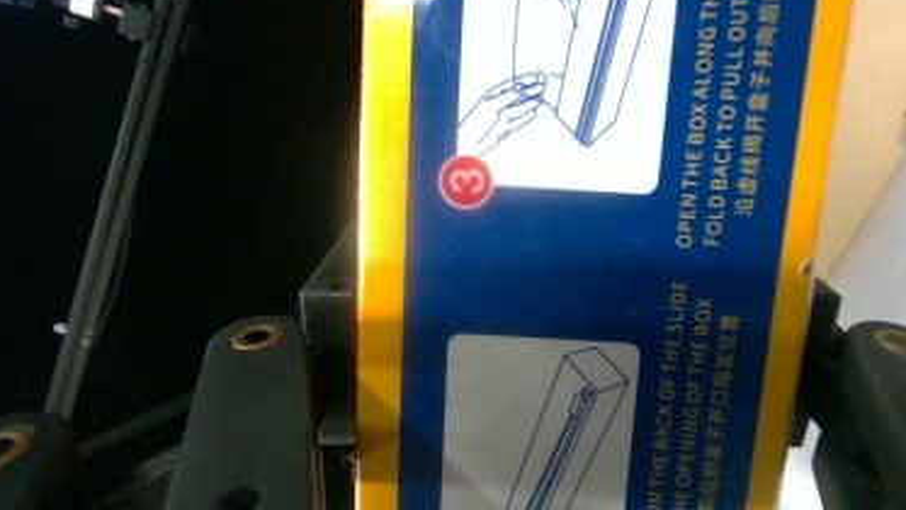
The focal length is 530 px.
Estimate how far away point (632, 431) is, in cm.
7.3
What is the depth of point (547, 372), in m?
0.072
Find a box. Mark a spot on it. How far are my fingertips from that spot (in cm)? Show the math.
Where the fingertips would meet: at (531, 248), depth ≈ 11.2 cm
Box: at (603, 64), depth ≈ 6.5 cm
Ahead = object depth − fingertip depth = 6.5 − 11.2 = -4.7 cm
Right of the fingertips ≈ 0.5 cm
Down from the fingertips ≈ -2.5 cm
Distance = √(ahead² + right² + down²) = √((-4.7)² + 0.5² + (-2.5)²) = 5.3 cm
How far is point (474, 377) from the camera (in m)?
0.072
